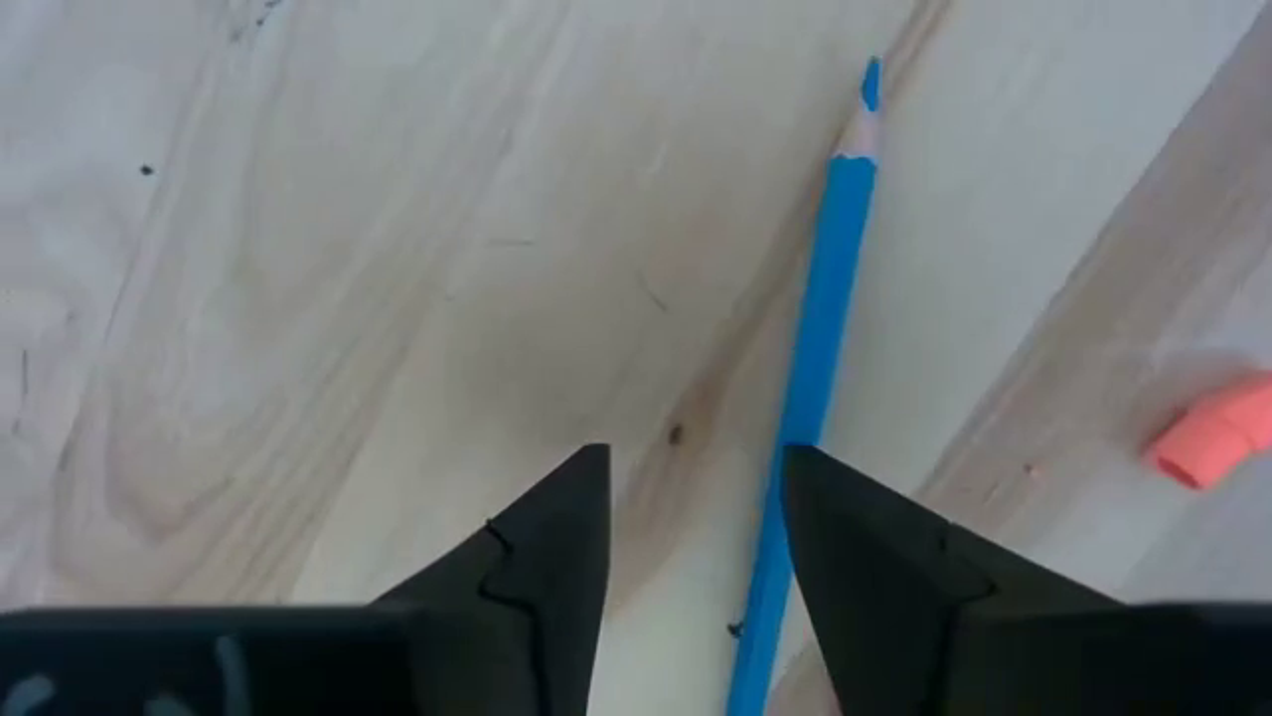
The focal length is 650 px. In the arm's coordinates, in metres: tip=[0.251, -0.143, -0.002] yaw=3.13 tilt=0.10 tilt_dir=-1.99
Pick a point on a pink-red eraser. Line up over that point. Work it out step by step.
Pink-red eraser: at (1213, 430)
Where the gripper would land: (696, 462)
Offset right in the image ≈ 0.086 m
Offset up in the image ≈ 0.008 m
Image right, in the arm's axes = (cos(yaw), sin(yaw)) = (cos(3.13), sin(3.13)) = (-1.000, 0.012)
Image up, in the arm's axes = (-sin(yaw), cos(yaw)) = (-0.012, -1.000)
Move = offset right × image right + offset up × image up = 0.086 × (-1.000, 0.012) + 0.008 × (-0.012, -1.000) = (-0.086, -0.007) m
Target = tip + move = (0.251, -0.143) + (-0.086, -0.007) = (0.165, -0.150) m
Distance to move = √((-0.086)² + (-0.007)²) = 0.086 m
Already lined up (within 0.02 m)? 0.086 ≥ 0.02, so no
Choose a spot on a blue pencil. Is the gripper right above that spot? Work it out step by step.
Blue pencil: at (813, 378)
Where the gripper would land: (696, 462)
Offset right in the image ≈ 0.020 m
Offset up in the image ≈ 0.016 m
Image right, in the arm's axes = (cos(yaw), sin(yaw)) = (cos(3.13), sin(3.13)) = (-1.000, 0.012)
Image up, in the arm's axes = (-sin(yaw), cos(yaw)) = (-0.012, -1.000)
Move = offset right × image right + offset up × image up = 0.020 × (-1.000, 0.012) + 0.016 × (-0.012, -1.000) = (-0.020, -0.016) m
Target = tip + move = (0.251, -0.143) + (-0.020, -0.016) = (0.231, -0.159) m
Distance to move = √((-0.020)² + (-0.016)²) = 0.026 m
Lined up (within 0.02 m)? 0.026 ≥ 0.02, so no
